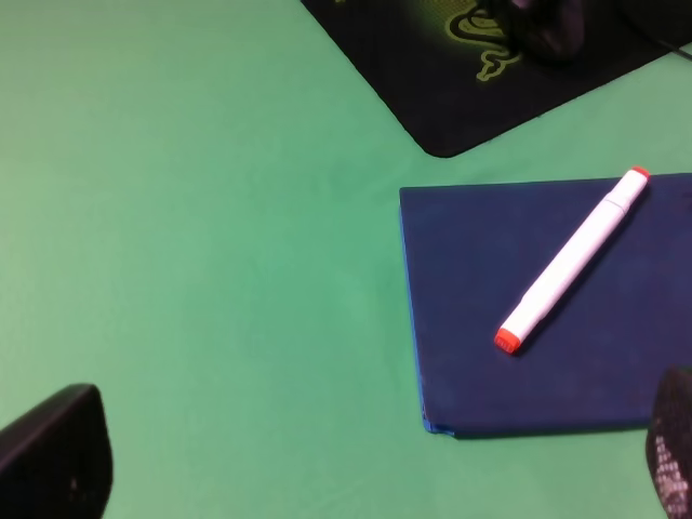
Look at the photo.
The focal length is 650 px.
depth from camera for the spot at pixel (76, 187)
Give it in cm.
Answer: Estimated at 44.8 cm.
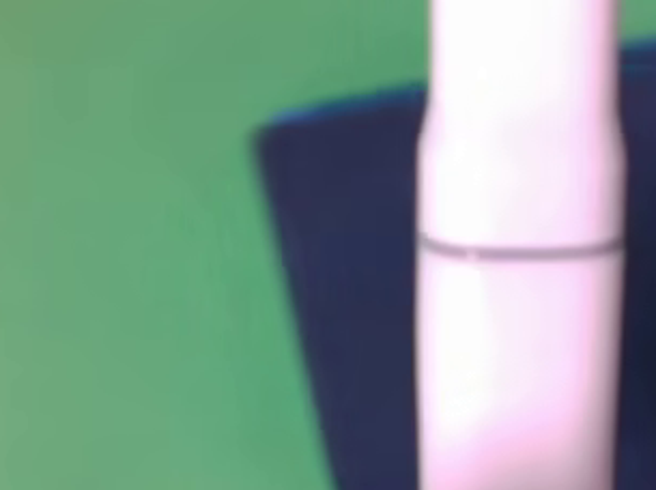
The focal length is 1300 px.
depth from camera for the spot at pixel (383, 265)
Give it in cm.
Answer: Estimated at 22.9 cm.
